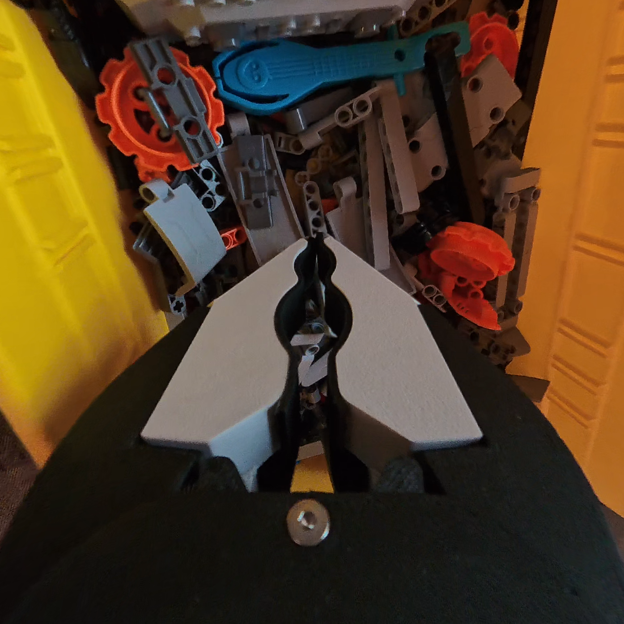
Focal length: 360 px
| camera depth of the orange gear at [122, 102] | 11 cm |
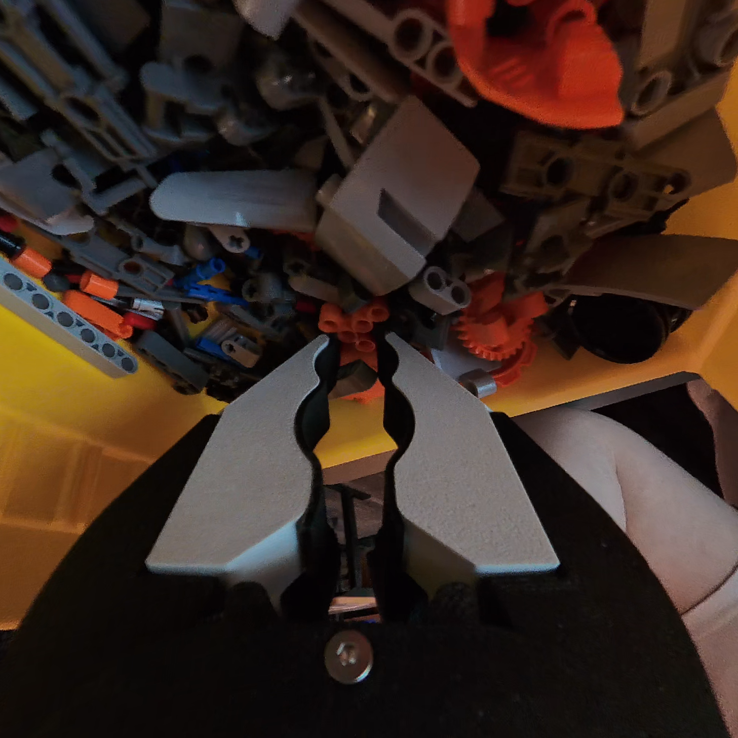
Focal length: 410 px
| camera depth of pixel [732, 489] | 33 cm |
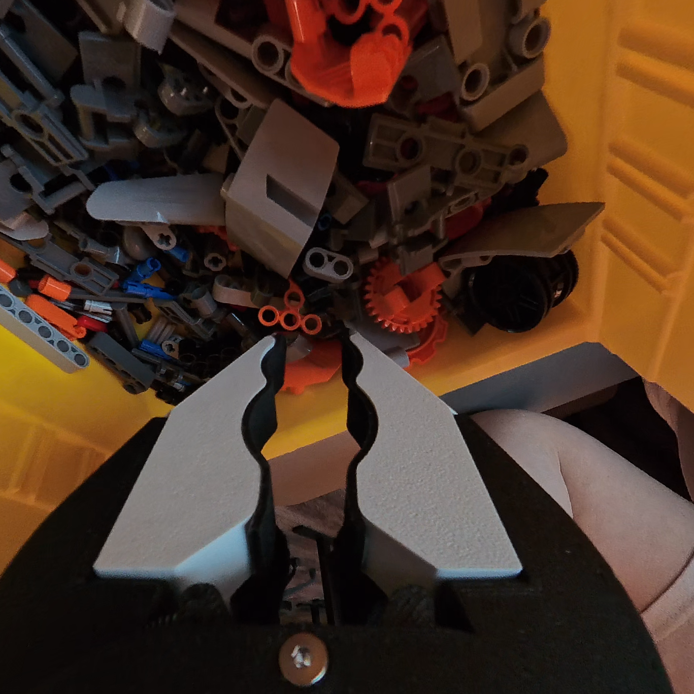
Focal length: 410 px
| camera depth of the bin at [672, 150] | 9 cm |
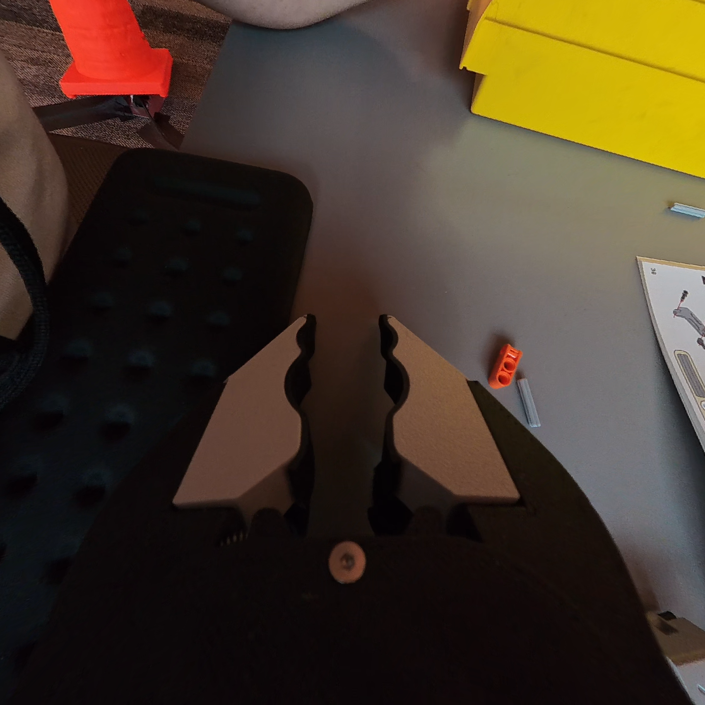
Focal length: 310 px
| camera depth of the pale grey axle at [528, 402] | 15 cm |
